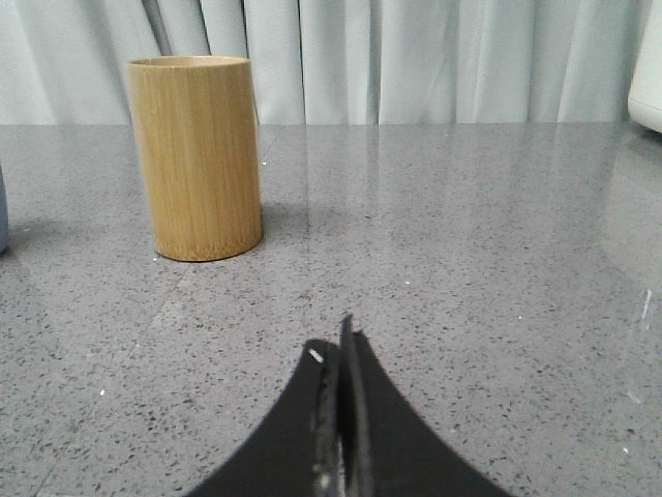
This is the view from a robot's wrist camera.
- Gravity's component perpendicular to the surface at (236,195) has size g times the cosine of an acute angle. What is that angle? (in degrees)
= 88
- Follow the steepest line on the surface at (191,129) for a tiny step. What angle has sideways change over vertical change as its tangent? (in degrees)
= 0
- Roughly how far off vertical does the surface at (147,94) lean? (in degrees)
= 3
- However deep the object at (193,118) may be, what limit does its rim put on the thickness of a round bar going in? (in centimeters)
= 7.5
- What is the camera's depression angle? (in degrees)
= 26
